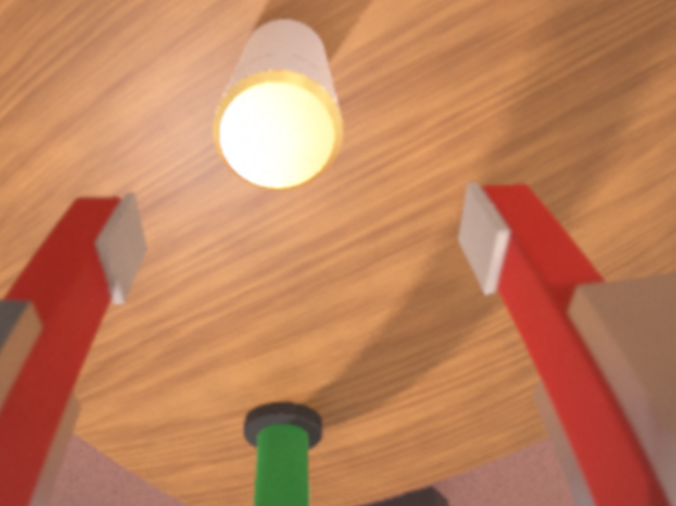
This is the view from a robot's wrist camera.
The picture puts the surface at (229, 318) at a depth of 16.8 in.
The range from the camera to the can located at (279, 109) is 7.0 in.
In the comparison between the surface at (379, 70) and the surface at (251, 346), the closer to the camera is the surface at (379, 70).
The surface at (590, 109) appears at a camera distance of 12.9 in.
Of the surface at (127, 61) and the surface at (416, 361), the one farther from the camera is the surface at (416, 361).
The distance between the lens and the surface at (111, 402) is 19.8 in.
